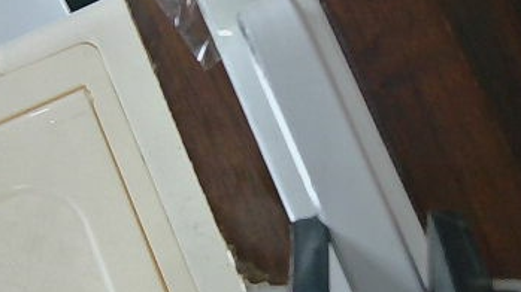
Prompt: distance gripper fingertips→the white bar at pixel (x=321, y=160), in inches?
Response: 1.0 inches.

